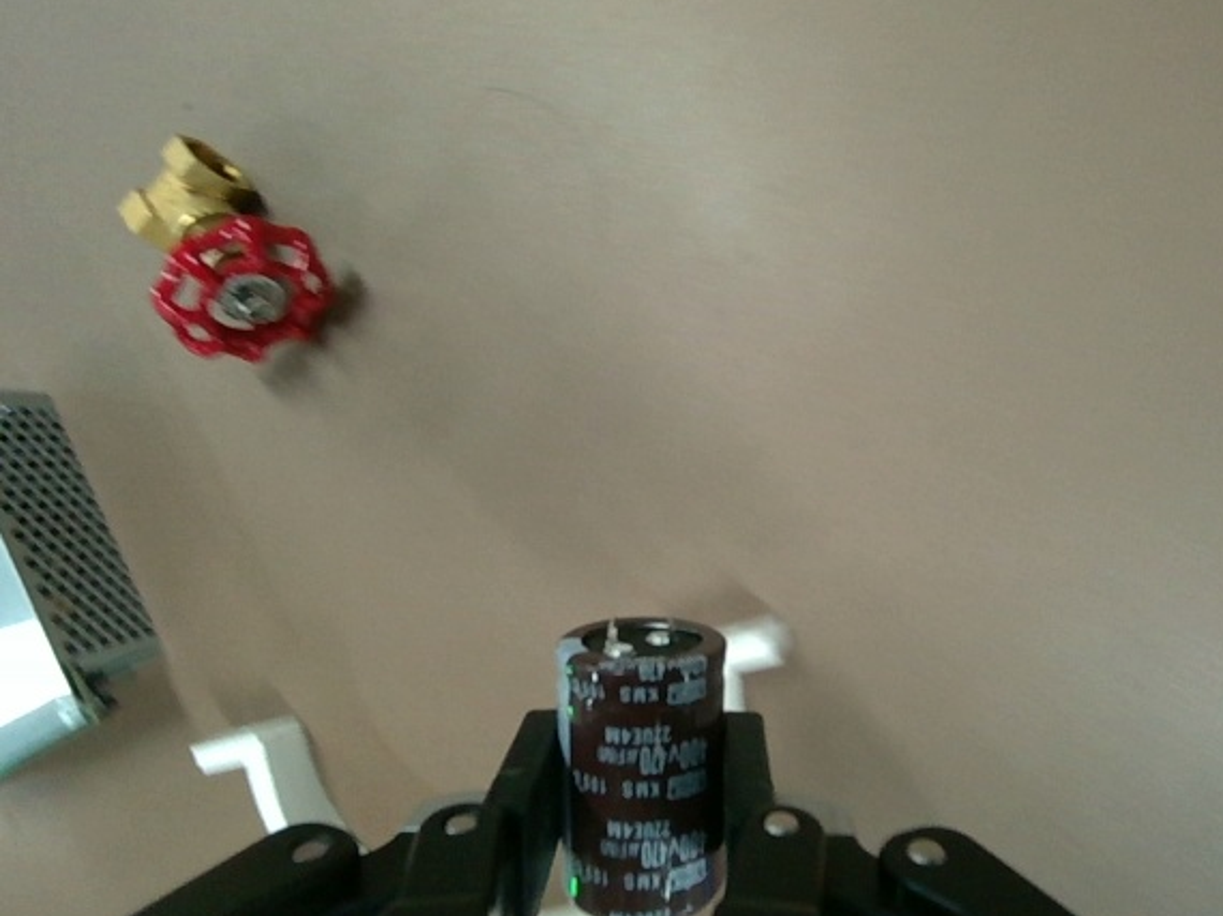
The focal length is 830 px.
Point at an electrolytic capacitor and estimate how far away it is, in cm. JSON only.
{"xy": [640, 764], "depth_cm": 13.1}
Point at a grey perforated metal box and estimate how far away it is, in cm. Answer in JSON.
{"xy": [67, 573], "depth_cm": 28.6}
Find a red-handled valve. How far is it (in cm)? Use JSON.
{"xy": [243, 294], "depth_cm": 25.2}
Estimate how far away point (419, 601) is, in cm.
28.0
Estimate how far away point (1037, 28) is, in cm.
23.4
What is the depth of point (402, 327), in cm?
27.8
